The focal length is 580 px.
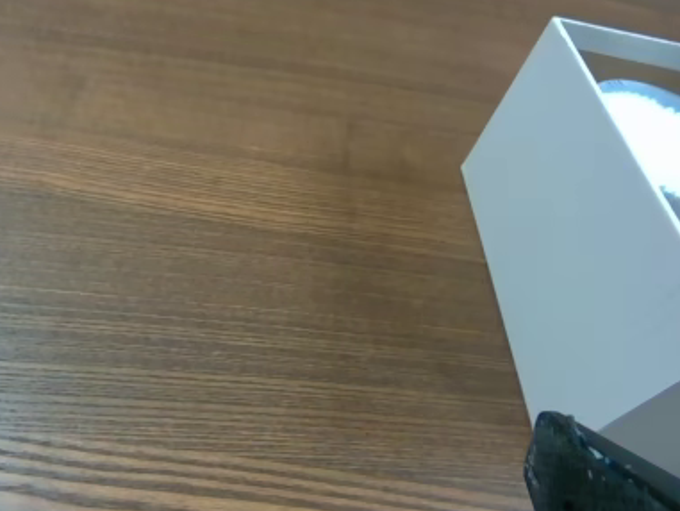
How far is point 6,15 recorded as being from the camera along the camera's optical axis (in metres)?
0.347

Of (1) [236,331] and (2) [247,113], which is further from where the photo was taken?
(2) [247,113]

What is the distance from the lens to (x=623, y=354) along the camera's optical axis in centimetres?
22.0

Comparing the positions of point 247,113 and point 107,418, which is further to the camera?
point 247,113

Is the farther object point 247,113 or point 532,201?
point 247,113

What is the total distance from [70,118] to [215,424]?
0.192 meters

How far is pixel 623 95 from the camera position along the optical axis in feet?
1.010

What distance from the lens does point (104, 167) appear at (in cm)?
28.9

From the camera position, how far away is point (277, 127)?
34.9cm

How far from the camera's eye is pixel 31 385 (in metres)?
0.209

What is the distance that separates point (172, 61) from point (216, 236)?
15.1cm

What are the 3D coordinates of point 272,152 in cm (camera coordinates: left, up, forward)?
(4.0, 6.0, 33.3)

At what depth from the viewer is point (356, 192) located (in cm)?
33.2

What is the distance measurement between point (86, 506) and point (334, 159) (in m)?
0.226

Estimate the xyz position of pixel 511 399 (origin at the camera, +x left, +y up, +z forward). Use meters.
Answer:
(-0.075, -0.064, 0.275)

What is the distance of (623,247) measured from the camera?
0.226 meters

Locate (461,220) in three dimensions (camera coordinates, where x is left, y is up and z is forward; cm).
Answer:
(-6.7, 2.0, 34.3)

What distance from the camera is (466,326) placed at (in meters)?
0.294

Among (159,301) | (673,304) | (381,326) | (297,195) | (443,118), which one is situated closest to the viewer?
(673,304)

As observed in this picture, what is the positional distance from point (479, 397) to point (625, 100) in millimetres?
163

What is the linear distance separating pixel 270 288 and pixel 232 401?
60mm

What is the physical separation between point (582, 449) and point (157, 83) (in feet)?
1.068

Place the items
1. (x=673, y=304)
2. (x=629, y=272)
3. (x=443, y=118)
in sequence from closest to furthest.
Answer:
(x=673, y=304) → (x=629, y=272) → (x=443, y=118)
